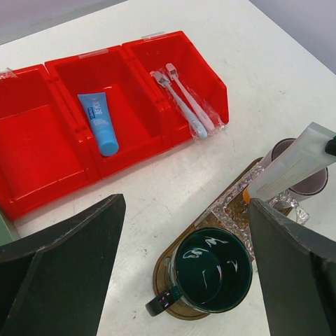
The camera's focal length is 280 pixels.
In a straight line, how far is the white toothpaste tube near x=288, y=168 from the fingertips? roughly 15.8 cm
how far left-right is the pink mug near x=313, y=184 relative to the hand 16.7 cm right
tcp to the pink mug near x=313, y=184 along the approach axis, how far roughly 14.6 cm
